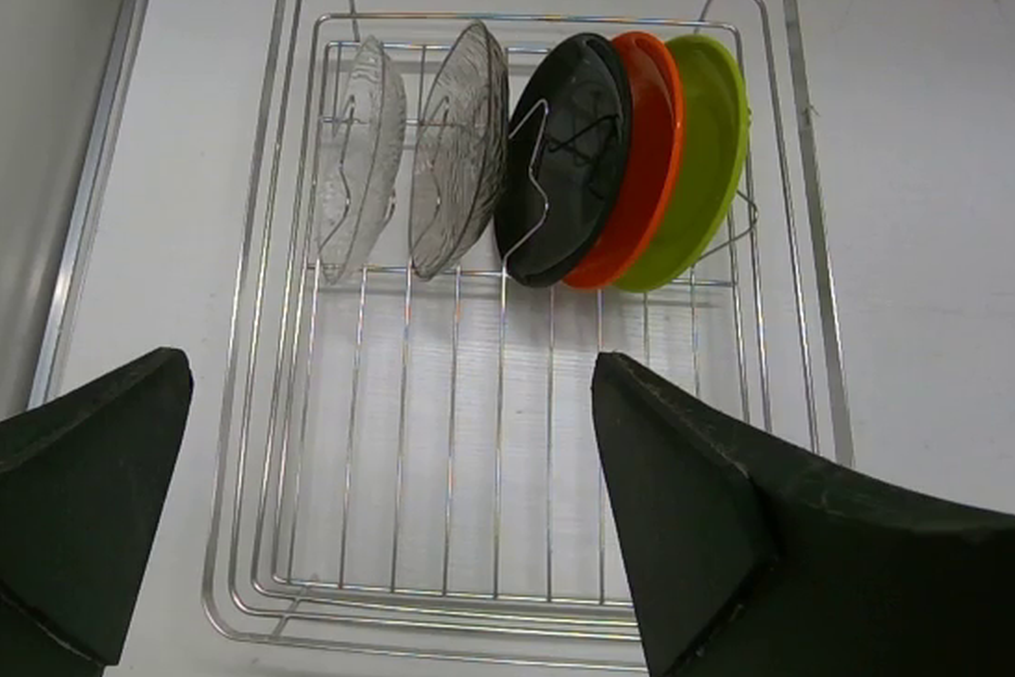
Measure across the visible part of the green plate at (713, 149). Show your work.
True span ≈ 12.8 cm
Edge pixels: (668, 280), (719, 43)
Apparent span = √((719 − 668)² + (280 − 43)²) = 242 px
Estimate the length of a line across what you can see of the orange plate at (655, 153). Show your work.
True span ≈ 13.2 cm
Edge pixels: (609, 285), (659, 39)
Apparent span = √((659 − 609)² + (285 − 39)²) = 251 px
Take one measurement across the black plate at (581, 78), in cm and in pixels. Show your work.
True span ≈ 14.4 cm
Edge pixels: (543, 286), (587, 34)
Apparent span = √((587 − 543)² + (286 − 34)²) = 256 px
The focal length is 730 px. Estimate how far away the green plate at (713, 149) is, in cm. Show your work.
Depth = focal length × true span ÷ apparent span = 730 × 12.8 ÷ 242 = 38.6 cm
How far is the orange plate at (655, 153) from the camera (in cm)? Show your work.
Depth = focal length × true span ÷ apparent span = 730 × 13.2 ÷ 251 = 38.4 cm
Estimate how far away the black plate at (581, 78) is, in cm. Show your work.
Depth = focal length × true span ÷ apparent span = 730 × 14.4 ÷ 256 = 41.1 cm
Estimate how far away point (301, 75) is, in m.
0.546
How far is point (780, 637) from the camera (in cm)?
7.2
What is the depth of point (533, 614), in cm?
43.0
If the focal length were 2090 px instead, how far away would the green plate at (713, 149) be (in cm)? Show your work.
Depth = focal length × true span ÷ apparent span = 2090 × 12.8 ÷ 242 = 110.5 cm
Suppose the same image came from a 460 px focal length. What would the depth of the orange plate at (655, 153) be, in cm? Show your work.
Depth = focal length × true span ÷ apparent span = 460 × 13.2 ÷ 251 = 24.2 cm
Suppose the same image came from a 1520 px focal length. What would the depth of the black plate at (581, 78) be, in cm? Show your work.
Depth = focal length × true span ÷ apparent span = 1520 × 14.4 ÷ 256 = 85.5 cm
